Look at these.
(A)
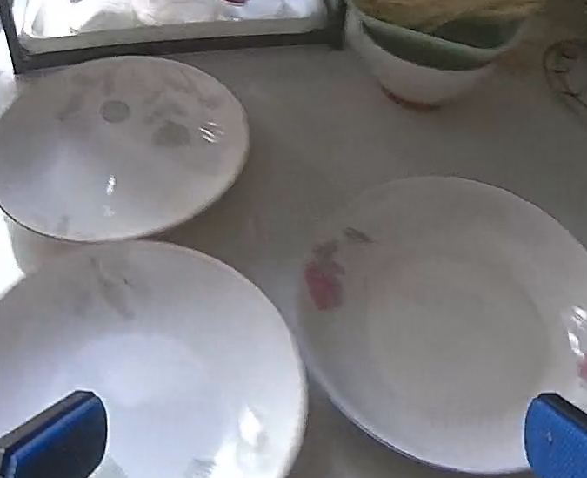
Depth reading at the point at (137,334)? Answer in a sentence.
From the look of it, the point at (137,334) is 38 centimeters from the camera.
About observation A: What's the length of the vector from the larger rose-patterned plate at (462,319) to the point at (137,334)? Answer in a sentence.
The larger rose-patterned plate at (462,319) and the point at (137,334) are 20 centimeters apart.
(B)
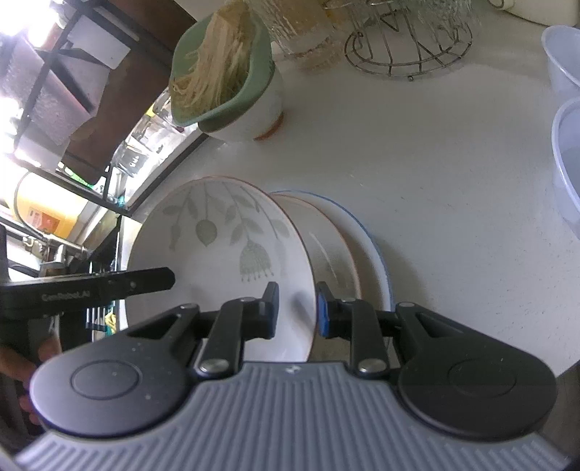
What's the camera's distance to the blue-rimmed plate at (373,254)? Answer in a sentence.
From the look of it, the blue-rimmed plate at (373,254) is 16 centimeters from the camera.
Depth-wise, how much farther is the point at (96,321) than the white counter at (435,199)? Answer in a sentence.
Compared with the white counter at (435,199), the point at (96,321) is farther from the lens by 35 centimeters.
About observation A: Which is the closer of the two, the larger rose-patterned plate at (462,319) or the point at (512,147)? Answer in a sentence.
Between the larger rose-patterned plate at (462,319) and the point at (512,147), the one closer to the camera is the larger rose-patterned plate at (462,319).
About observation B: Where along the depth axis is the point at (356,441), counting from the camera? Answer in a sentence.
The estimated depth of the point at (356,441) from the camera is 3 centimeters.
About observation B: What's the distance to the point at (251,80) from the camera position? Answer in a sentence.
From where the picture was taken, the point at (251,80) is about 21 centimeters away.
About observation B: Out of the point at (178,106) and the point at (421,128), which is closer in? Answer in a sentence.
Between the point at (421,128) and the point at (178,106), the nearer to the camera turns out to be the point at (421,128).
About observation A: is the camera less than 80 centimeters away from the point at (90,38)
Yes
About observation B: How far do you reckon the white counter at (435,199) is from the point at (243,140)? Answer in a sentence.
The distance of the white counter at (435,199) from the point at (243,140) is about 22 centimeters.
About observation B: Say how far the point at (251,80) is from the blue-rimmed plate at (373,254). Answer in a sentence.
The direct distance between the point at (251,80) and the blue-rimmed plate at (373,254) works out to 18 centimeters.
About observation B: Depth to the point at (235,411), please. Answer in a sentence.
The picture puts the point at (235,411) at a depth of 4 centimeters.
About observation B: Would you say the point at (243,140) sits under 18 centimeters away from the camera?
No
